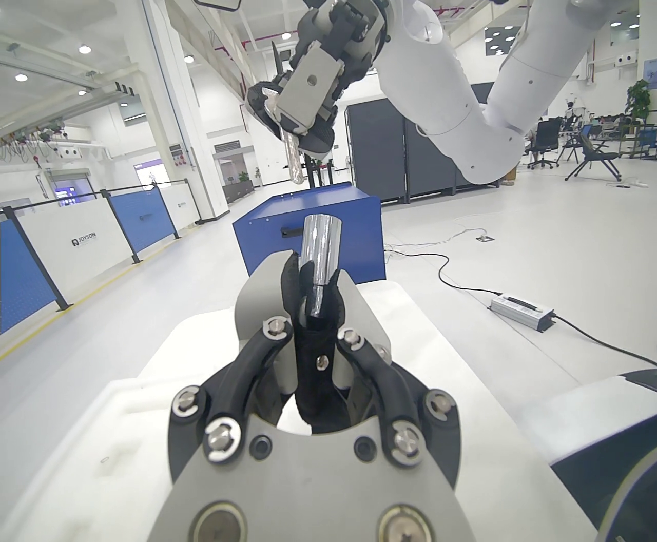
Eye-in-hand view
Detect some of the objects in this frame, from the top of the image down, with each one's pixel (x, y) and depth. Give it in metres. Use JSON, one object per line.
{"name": "black office chair", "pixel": [546, 136], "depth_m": 4.257}
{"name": "black office chair", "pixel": [573, 142], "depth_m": 4.157}
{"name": "dark gray cabinet", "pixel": [391, 161], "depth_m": 3.707}
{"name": "dark gray cabinet", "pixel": [232, 192], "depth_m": 6.995}
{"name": "white partition panel", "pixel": [177, 198], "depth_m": 5.320}
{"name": "blue partition panel", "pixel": [143, 215], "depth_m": 4.213}
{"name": "blue metal cabinet", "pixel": [276, 225], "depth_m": 0.674}
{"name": "white partition panel", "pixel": [78, 243], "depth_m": 2.973}
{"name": "silver power adapter", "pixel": [539, 318], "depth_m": 1.133}

